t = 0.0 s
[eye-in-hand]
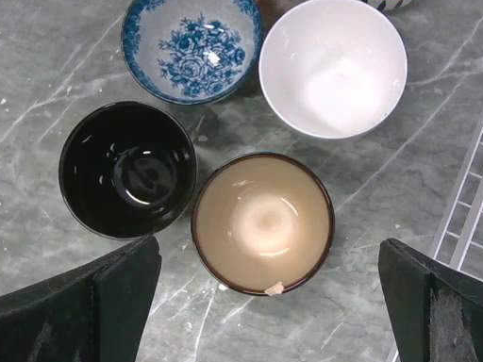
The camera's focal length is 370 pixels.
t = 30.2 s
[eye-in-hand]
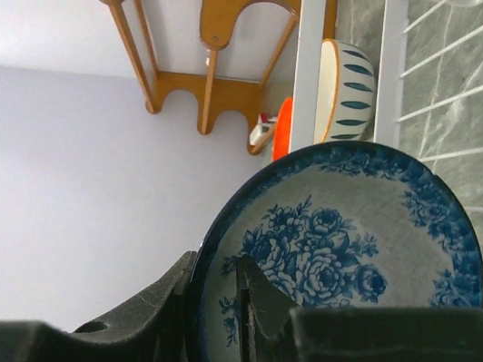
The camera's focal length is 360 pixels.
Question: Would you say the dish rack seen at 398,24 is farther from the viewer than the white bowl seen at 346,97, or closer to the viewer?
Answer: closer

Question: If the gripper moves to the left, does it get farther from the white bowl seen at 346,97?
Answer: yes

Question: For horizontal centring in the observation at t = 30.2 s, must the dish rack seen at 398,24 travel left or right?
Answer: left

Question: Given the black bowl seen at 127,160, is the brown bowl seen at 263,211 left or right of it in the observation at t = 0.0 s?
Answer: right

